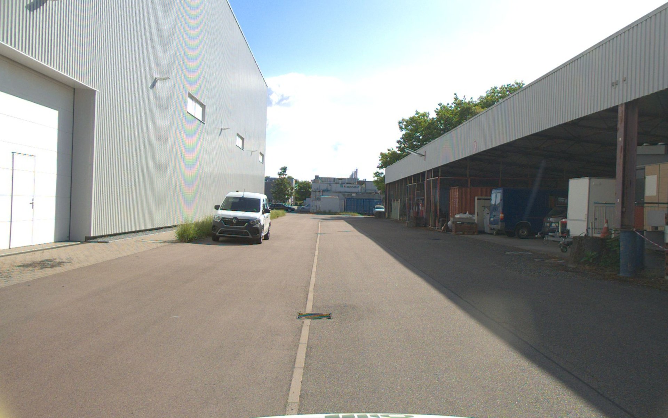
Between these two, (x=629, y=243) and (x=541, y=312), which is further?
(x=629, y=243)

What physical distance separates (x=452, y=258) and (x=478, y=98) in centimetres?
6426

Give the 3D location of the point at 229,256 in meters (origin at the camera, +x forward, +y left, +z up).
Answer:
(15.49, 3.04, -1.35)

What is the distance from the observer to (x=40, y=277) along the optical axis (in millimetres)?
9875

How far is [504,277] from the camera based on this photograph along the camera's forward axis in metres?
11.9

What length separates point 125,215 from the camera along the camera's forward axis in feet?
65.2

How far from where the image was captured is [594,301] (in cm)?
899

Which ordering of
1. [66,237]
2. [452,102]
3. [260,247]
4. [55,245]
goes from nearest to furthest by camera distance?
1. [55,245]
2. [66,237]
3. [260,247]
4. [452,102]

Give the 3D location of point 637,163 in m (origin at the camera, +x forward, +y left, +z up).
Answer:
(16.86, -8.95, 1.20)

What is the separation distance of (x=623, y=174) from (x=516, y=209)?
12747 millimetres

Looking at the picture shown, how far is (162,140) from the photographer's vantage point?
24115 mm

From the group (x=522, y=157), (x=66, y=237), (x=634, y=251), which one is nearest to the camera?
(x=634, y=251)

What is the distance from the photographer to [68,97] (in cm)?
1667

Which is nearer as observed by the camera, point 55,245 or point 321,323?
point 321,323

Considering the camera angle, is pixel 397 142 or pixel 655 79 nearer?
pixel 655 79

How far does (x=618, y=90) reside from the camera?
14031 millimetres

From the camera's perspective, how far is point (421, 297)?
9474mm

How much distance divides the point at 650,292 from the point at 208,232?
52.3 feet

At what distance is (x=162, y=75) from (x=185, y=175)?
19.3 feet

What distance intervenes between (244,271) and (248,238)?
7.37 metres

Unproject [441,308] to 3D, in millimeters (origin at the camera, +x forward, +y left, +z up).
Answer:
(8443, -1529, -1474)

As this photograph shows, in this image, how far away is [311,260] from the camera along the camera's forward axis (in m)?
16.0

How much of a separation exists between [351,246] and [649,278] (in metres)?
10.8
